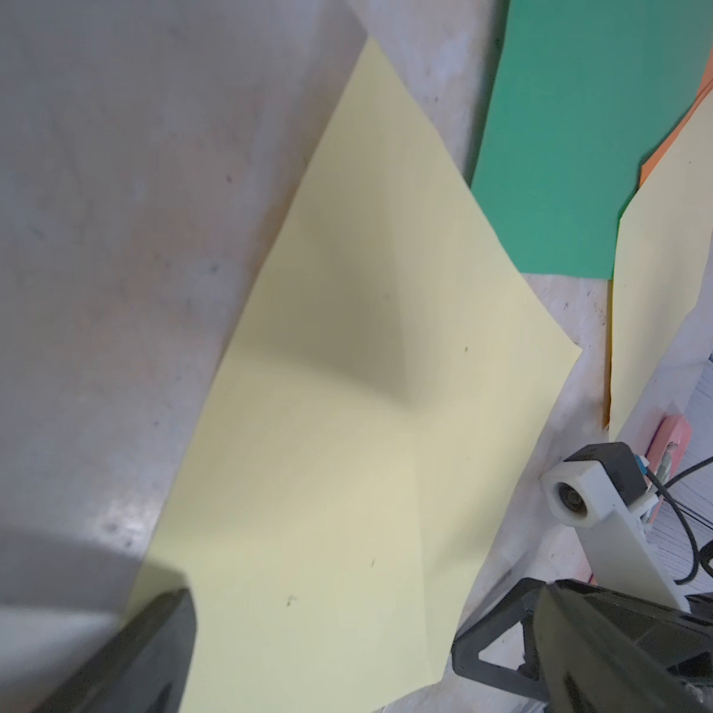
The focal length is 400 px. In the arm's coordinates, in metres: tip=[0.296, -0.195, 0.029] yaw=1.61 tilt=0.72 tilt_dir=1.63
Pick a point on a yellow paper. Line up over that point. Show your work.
Yellow paper: pixel (396, 365)
Going straight down, the gripper lands at: (301, 543)
Gap right in the image ≈ 0.035 m
Gap up in the image ≈ 0.039 m
Image right, in the arm's axes = (cos(yaw), sin(yaw)) = (cos(1.61), sin(1.61)) = (-0.039, 0.999)
Image up, in the arm's axes = (-sin(yaw), cos(yaw)) = (-0.999, -0.039)
Move = gap right · image right + gap up · image up = 0.035 · (-0.039, 0.999) + 0.039 · (-0.999, -0.039) = (-0.040, 0.033) m
New position = tip + move = (0.296, -0.195) + (-0.040, 0.033) = (0.256, -0.162) m
Length of the move = √((-0.040)² + 0.033²) = 0.052 m
Lined up already (within 0.02 m)? 0.052 ≥ 0.02, so no
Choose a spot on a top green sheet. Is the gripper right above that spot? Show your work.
Top green sheet: pixel (602, 63)
Going straight down, the gripper lands at: (301, 543)
Gap right in the image ≈ 0.126 m
Gap up in the image ≈ 0.114 m
Image right, in the arm's axes = (cos(yaw), sin(yaw)) = (cos(1.61), sin(1.61)) = (-0.039, 0.999)
Image up, in the arm's axes = (-sin(yaw), cos(yaw)) = (-0.999, -0.039)
Move = gap right · image right + gap up · image up = 0.126 · (-0.039, 0.999) + 0.114 · (-0.999, -0.039) = (-0.119, 0.121) m
New position = tip + move = (0.296, -0.195) + (-0.119, 0.121) = (0.177, -0.074) m
Length of the move = √((-0.119)² + 0.121²) = 0.170 m
Lined up (within 0.02 m)? 0.170 ≥ 0.02, so no
